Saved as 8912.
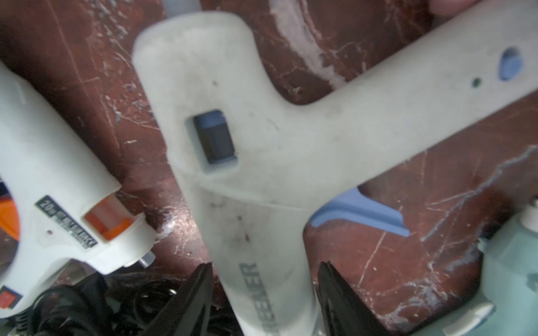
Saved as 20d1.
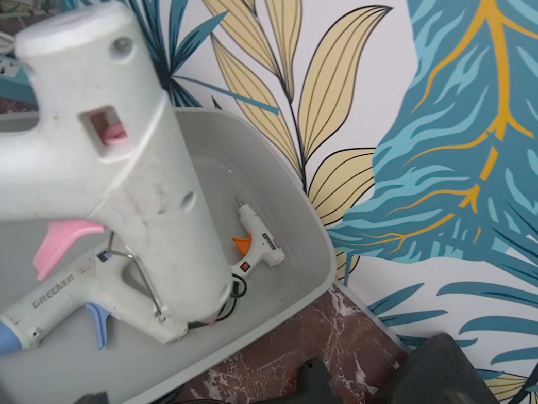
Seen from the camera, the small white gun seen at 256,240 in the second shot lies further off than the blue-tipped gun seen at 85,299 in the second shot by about 16.2 centimetres.
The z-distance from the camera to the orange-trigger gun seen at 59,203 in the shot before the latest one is 8.6 centimetres.
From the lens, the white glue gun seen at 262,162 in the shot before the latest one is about 6.0 centimetres away.
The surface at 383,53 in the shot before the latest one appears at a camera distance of 8.3 centimetres.
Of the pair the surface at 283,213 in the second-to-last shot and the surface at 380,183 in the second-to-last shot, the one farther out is the surface at 380,183 in the second-to-last shot.
